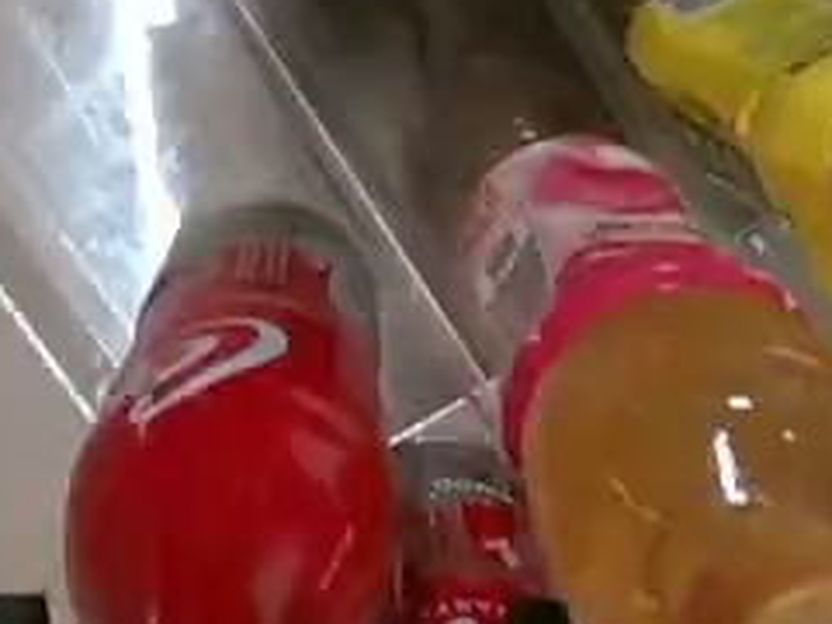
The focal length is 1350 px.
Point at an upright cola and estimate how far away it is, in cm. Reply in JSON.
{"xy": [227, 518], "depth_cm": 17.9}
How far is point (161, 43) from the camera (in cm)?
38.6
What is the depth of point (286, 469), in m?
0.190
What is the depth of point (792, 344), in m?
0.241
